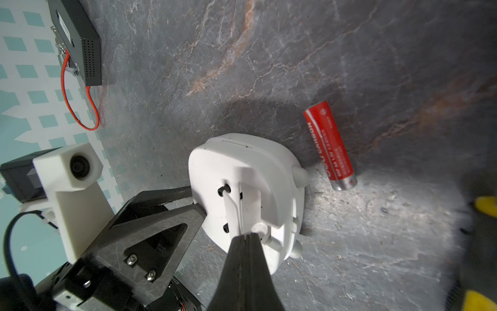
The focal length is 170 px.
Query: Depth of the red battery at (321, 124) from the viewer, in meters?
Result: It's about 0.095 m away.
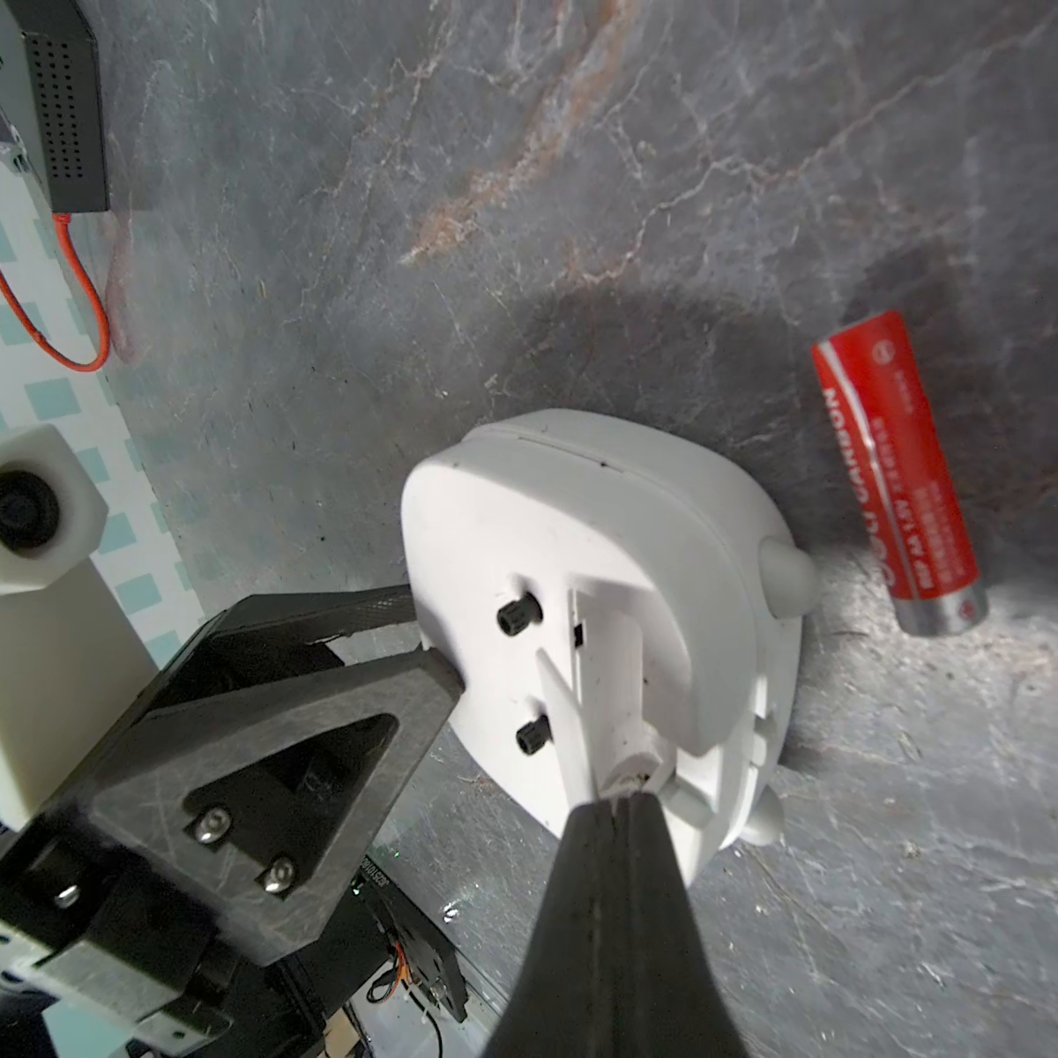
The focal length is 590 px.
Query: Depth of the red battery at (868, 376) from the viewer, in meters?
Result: It's about 0.087 m away.
